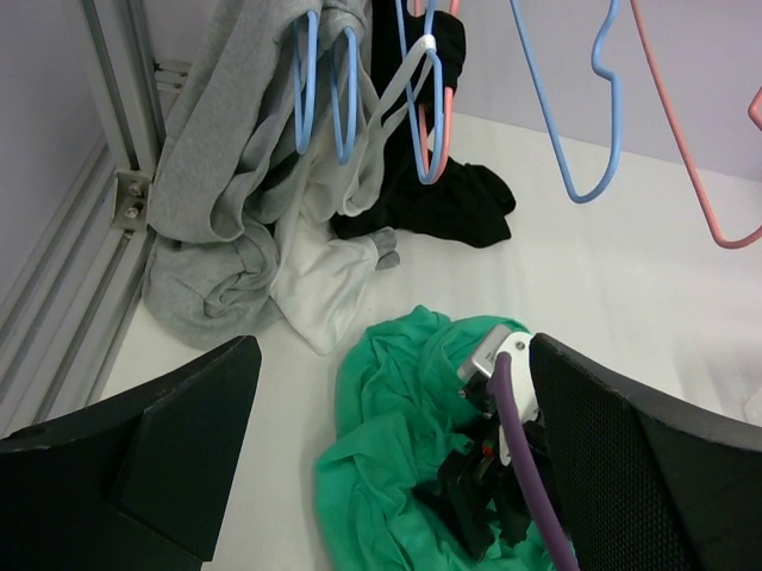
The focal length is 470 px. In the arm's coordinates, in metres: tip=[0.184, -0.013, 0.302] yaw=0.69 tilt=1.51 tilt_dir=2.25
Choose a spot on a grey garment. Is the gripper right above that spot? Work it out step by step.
Grey garment: at (207, 290)
Where the gripper would land: (308, 516)
Gap right in the image ~ -0.115 m
Gap up in the image ~ 0.172 m
Image right, in the arm's axes = (cos(yaw), sin(yaw)) = (cos(0.69), sin(0.69)) = (0.771, 0.637)
Image up, in the arm's axes = (-sin(yaw), cos(yaw)) = (-0.637, 0.771)
Move = gap right * image right + gap up * image up = -0.115 * (0.771, 0.637) + 0.172 * (-0.637, 0.771) = (-0.198, 0.059) m
Target = tip + move = (0.184, -0.013) + (-0.198, 0.059) = (-0.014, 0.046) m
Distance to move = sqrt((-0.198)**2 + 0.059**2) = 0.207 m
Lined up (within 0.02 m)? 0.207 >= 0.02, so no
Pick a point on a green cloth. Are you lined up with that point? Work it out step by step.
Green cloth: at (400, 409)
Where the gripper would land: (308, 516)
Gap right in the image ~ 0.071 m
Gap up in the image ~ 0.088 m
Image right, in the arm's axes = (cos(yaw), sin(yaw)) = (cos(0.69), sin(0.69)) = (0.771, 0.637)
Image up, in the arm's axes = (-sin(yaw), cos(yaw)) = (-0.637, 0.771)
Move = gap right * image right + gap up * image up = 0.071 * (0.771, 0.637) + 0.088 * (-0.637, 0.771) = (-0.001, 0.113) m
Target = tip + move = (0.184, -0.013) + (-0.001, 0.113) = (0.183, 0.100) m
Distance to move = sqrt((-0.001)**2 + 0.113**2) = 0.113 m
Lined up (within 0.02 m)? 0.113 >= 0.02, so no
